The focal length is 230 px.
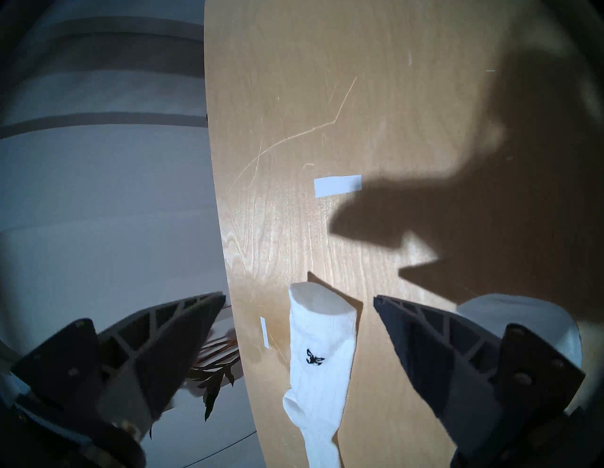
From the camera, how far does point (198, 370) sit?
1211 millimetres

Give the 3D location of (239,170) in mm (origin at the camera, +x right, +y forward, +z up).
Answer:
(-71, 274, 76)

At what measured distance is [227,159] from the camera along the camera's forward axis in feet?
0.976

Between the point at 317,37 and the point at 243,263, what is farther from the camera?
the point at 243,263

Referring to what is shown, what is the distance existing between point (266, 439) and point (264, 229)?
0.408 meters

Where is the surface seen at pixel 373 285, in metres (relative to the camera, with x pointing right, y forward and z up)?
(0.051, 0.153, -0.036)

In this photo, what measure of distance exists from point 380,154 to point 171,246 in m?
1.625

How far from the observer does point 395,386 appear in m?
0.149

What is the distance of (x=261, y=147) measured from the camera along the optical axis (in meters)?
0.231

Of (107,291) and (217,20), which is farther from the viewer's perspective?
(107,291)

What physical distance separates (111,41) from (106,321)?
72.74 inches

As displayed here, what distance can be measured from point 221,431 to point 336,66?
7.942 ft

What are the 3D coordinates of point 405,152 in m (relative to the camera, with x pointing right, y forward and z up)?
(0.060, 0.123, 0.045)

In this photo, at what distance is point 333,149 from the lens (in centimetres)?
16.2

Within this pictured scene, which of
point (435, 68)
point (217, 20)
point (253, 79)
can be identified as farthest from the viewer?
point (217, 20)

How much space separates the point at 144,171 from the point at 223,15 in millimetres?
1232

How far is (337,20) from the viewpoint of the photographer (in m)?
0.138

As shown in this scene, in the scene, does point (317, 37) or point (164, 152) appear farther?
point (164, 152)

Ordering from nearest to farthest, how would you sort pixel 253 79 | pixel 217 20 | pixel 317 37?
pixel 317 37 → pixel 253 79 → pixel 217 20

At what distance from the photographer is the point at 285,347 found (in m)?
0.257

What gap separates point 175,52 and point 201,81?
29.1cm

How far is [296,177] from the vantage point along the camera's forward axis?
198 millimetres

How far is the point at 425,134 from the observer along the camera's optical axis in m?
0.113
